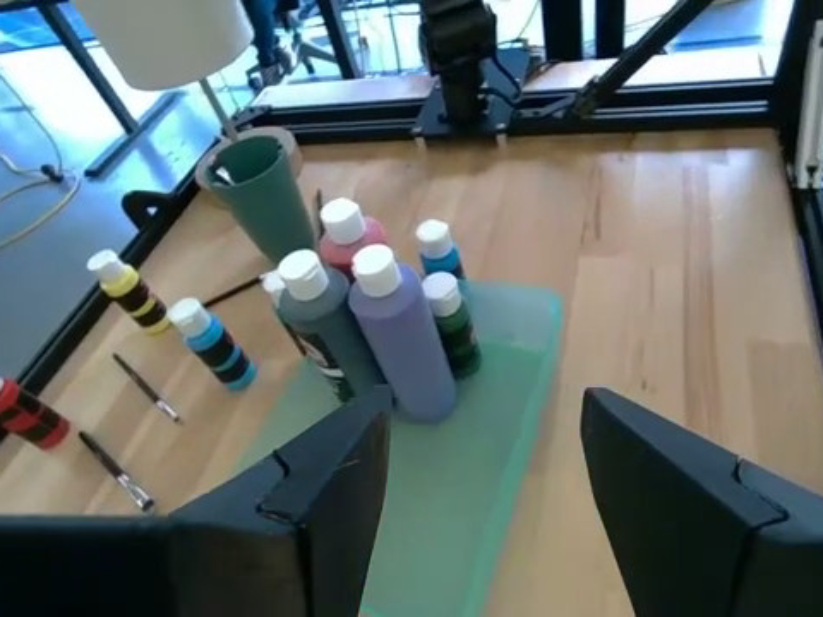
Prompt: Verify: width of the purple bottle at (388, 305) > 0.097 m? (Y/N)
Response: N.

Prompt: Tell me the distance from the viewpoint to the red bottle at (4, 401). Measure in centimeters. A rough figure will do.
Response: 47 cm.

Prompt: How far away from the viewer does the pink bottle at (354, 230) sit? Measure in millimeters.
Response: 388 mm.

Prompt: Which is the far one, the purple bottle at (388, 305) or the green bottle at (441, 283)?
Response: The green bottle.

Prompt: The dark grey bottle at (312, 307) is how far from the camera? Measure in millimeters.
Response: 364 mm.

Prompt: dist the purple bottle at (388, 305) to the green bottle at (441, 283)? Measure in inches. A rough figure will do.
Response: 3 in.

